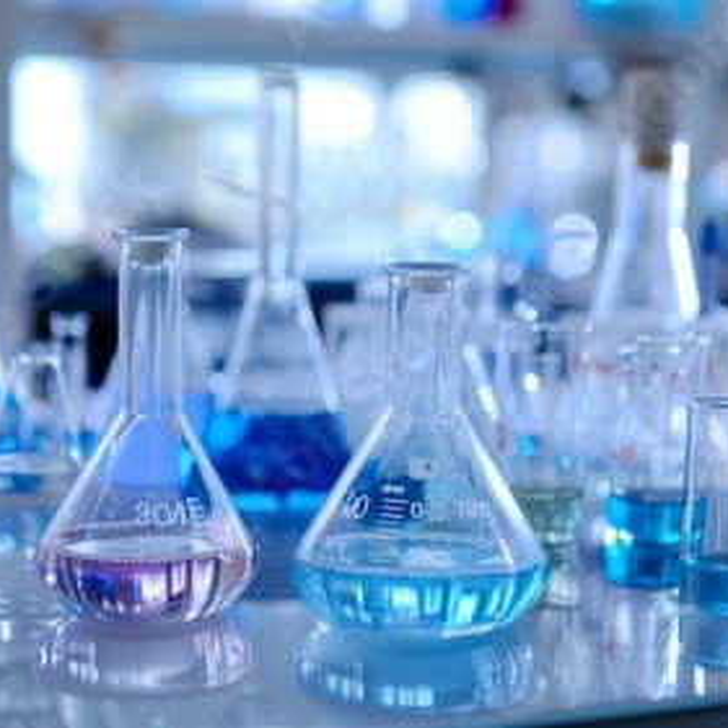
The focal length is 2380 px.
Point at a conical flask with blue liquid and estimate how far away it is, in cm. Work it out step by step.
Location: (278, 358)
Edges: (278, 68), (278, 545)
Size in the image = 545 - 68 = 477 px
Actual size ≈ 22.5 cm
Depth = focal length · actual size / size in the image = 2380 · 22.5 / 477 = 112.3 cm
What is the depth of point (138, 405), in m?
0.956
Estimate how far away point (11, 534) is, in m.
1.034
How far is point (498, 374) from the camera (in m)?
1.084
